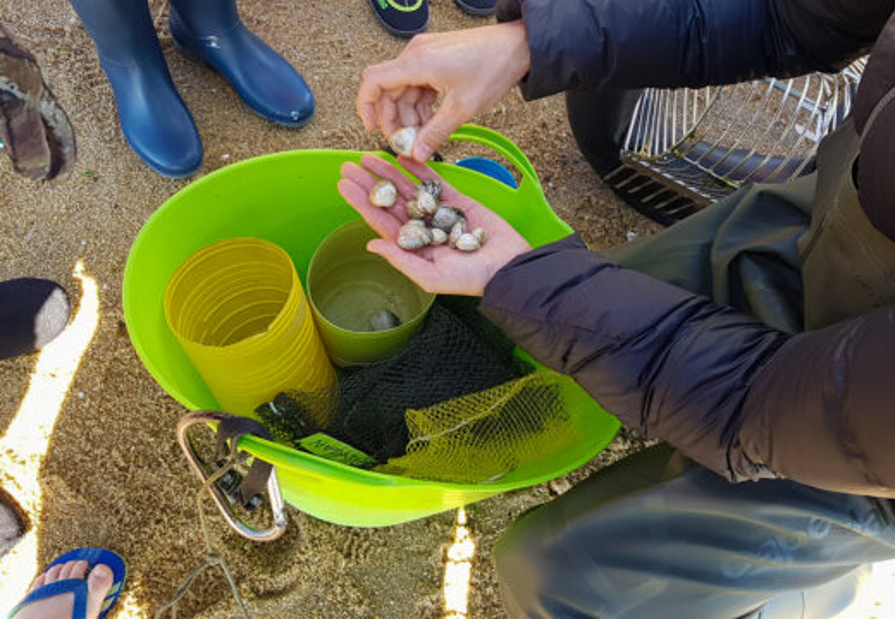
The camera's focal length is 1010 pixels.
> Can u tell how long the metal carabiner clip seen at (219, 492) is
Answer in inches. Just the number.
4.7
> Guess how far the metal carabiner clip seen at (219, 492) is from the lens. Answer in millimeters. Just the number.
799
